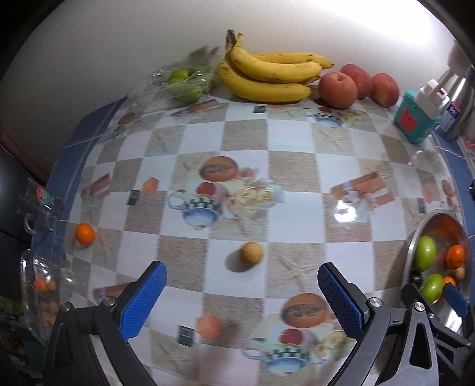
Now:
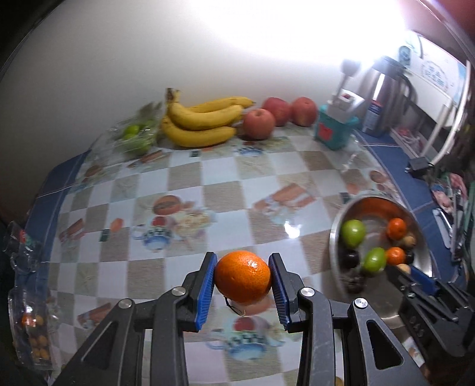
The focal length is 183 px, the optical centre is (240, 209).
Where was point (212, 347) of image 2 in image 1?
[248, 356]
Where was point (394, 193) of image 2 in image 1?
[458, 213]
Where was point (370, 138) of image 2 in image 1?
[441, 140]
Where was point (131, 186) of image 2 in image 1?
[173, 139]
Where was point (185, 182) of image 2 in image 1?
[245, 143]
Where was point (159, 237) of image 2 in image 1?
[204, 211]
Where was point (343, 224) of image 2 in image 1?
[419, 240]
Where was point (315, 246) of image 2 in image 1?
[386, 257]
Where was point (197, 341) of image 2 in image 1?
[234, 348]
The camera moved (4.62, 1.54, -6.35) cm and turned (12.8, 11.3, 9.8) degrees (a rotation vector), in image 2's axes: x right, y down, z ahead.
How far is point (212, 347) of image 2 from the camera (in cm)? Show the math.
Same point in image 1: (248, 356)
Lens distortion: too large to triangulate
Depth ≈ 17.6 cm
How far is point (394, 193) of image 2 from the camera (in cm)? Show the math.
Same point in image 1: (458, 213)
Lens distortion: too large to triangulate
Depth ≈ 30.2 cm
